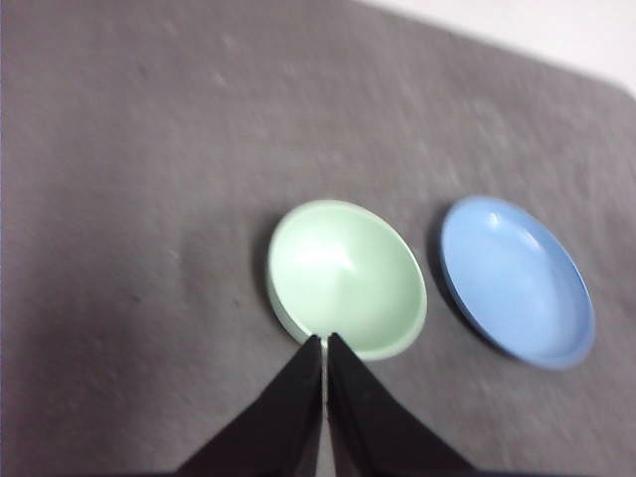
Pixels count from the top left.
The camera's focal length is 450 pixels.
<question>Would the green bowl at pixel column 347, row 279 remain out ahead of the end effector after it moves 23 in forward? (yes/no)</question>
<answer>no</answer>
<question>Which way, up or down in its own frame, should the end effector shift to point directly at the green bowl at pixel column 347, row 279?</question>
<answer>Down</answer>
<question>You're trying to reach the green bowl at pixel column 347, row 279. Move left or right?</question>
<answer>Right!</answer>
